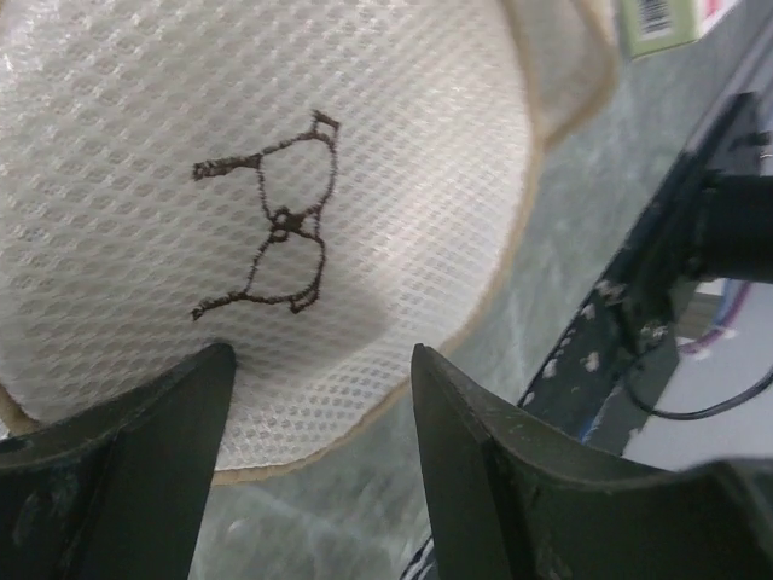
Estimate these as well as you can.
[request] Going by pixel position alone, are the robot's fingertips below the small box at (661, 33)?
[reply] Yes.
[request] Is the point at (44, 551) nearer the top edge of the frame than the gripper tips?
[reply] No.
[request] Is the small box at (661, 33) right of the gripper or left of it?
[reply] The small box? right.
